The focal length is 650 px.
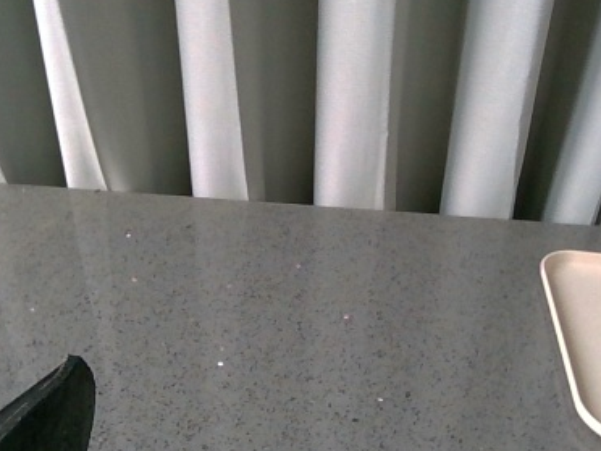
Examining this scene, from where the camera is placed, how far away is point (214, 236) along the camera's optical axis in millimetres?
618

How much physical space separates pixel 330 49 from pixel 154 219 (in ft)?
0.788

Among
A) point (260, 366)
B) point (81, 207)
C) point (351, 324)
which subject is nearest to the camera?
point (260, 366)

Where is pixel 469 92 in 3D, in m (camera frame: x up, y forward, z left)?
(0.122, 0.602, -0.156)

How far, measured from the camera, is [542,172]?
0.657 m

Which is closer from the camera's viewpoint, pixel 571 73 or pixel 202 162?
pixel 571 73

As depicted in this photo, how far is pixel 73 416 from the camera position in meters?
0.090

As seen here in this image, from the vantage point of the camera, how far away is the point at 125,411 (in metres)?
0.416

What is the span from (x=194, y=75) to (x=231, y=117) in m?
0.052

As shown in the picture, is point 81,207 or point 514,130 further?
point 81,207

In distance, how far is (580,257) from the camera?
1.906ft

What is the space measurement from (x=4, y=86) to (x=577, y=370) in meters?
0.588

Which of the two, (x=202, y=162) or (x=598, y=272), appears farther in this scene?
(x=202, y=162)

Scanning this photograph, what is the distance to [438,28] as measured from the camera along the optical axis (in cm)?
59.0

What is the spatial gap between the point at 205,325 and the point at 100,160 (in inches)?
9.92

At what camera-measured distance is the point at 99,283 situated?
1.791ft

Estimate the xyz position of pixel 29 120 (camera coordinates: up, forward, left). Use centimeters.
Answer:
(11.2, 68.3, 28.8)

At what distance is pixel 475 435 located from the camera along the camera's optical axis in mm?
404

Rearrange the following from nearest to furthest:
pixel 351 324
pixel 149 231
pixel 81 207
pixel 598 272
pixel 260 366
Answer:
pixel 260 366 → pixel 351 324 → pixel 598 272 → pixel 149 231 → pixel 81 207

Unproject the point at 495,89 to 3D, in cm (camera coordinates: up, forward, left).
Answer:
(12.2, 58.6, -17.5)

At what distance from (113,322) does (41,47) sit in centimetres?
31.8

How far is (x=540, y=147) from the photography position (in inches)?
25.49

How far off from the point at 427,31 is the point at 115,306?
36.3cm
